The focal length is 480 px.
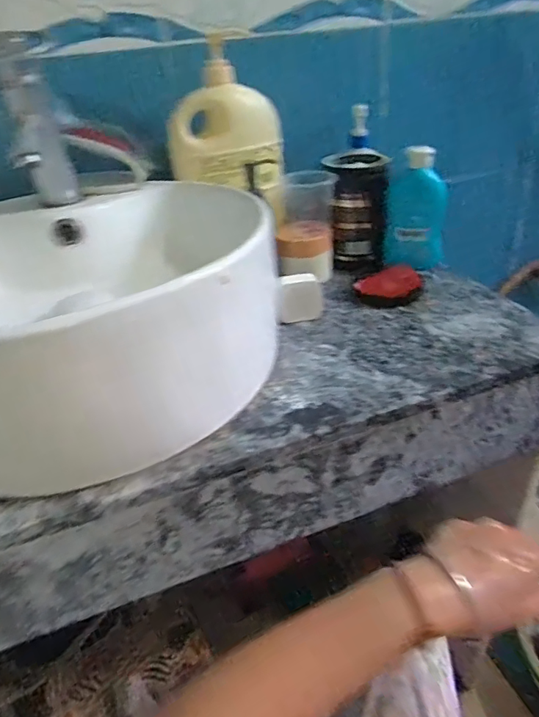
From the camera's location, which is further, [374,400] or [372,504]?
[372,504]

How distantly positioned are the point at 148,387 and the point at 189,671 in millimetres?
455

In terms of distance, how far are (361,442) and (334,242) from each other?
12.57 inches

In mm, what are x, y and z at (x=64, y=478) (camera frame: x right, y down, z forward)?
(-182, 106, 434)

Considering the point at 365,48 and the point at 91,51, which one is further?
the point at 365,48

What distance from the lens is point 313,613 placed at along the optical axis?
31.6cm

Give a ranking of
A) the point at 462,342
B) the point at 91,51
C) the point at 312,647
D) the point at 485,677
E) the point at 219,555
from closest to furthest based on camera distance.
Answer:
the point at 312,647 → the point at 219,555 → the point at 462,342 → the point at 91,51 → the point at 485,677

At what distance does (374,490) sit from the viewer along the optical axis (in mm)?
482

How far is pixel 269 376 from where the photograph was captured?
48.3 cm

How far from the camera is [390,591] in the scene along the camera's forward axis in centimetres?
32.2

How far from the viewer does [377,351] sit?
512mm

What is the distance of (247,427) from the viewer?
1.399 feet

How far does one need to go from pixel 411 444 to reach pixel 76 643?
598 millimetres

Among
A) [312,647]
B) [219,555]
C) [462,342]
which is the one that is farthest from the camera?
[462,342]

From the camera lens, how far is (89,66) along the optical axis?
1.923 ft

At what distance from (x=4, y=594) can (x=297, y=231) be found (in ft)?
1.609

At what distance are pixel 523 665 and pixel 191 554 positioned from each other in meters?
0.706

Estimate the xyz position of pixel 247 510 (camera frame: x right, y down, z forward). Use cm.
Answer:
(-1.9, 13.3, 43.2)

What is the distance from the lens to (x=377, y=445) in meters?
0.452

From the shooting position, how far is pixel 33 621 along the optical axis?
41.1 centimetres

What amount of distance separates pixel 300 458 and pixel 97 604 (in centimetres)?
21.5

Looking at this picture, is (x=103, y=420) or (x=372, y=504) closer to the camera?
(x=103, y=420)

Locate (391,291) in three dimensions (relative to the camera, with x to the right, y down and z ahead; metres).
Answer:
(0.151, -0.083, 0.597)
